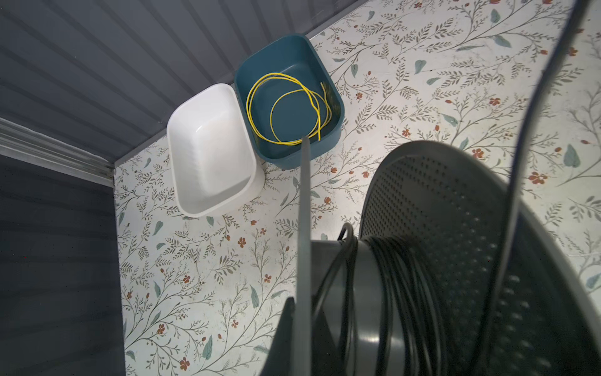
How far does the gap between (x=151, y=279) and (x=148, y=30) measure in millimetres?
447

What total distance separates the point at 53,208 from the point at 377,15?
79.0cm

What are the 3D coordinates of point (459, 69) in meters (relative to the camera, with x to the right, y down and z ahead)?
(0.278, -0.194, 0.369)

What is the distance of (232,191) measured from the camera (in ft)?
1.394

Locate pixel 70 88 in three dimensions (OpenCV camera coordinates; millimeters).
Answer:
(-456, -184, 417)

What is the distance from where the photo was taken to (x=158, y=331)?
38.6cm

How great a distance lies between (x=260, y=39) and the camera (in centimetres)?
49.0

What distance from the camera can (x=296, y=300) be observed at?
0.191 ft

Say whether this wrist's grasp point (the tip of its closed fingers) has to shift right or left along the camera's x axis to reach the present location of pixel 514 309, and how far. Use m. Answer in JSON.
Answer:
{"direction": "right", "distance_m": 0.062}

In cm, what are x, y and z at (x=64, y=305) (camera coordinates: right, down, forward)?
(-44.3, 20.5, 39.5)

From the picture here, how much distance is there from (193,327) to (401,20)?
0.679m

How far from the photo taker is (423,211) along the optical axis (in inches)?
4.12

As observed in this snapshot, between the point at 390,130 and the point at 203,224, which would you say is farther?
the point at 203,224

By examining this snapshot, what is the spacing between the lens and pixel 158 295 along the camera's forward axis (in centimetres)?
40.8

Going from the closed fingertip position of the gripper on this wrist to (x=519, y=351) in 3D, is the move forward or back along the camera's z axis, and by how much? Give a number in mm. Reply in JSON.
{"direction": "back", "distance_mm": 35}

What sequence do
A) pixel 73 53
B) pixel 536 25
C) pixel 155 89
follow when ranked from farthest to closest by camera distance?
pixel 155 89 > pixel 73 53 > pixel 536 25

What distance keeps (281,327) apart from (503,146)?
40.9 centimetres

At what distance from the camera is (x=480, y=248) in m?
0.073

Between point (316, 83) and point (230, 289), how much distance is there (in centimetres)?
40.5

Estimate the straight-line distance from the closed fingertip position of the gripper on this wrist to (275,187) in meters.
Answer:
0.318

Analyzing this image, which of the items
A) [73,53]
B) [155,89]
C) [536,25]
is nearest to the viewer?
[536,25]

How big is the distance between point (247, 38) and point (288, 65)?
115 mm

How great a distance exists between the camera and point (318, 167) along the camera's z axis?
390 mm

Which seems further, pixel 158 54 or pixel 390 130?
pixel 158 54

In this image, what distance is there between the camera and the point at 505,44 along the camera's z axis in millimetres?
359

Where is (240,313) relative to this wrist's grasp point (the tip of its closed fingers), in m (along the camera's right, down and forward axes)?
(-0.101, 0.146, 0.261)
